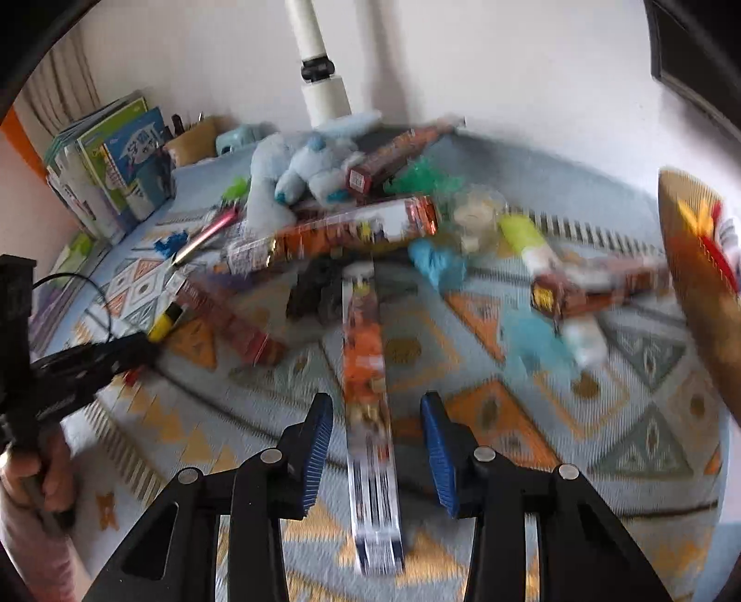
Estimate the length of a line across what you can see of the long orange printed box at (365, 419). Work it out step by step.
True span: about 1.8 cm
Opposite edges: (346, 421), (390, 417)
Apparent span = sqrt((390 - 346)^2 + (421 - 417)^2) = 44 px
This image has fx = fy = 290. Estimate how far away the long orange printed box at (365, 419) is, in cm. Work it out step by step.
Depth = focal length * true span / apparent span = 290 * 1.8 / 44 = 11.9 cm
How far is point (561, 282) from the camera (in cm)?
10.3
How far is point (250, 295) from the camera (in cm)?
19.6
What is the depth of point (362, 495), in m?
0.090
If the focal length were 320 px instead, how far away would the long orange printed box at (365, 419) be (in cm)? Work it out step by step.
Depth = focal length * true span / apparent span = 320 * 1.8 / 44 = 13.1 cm
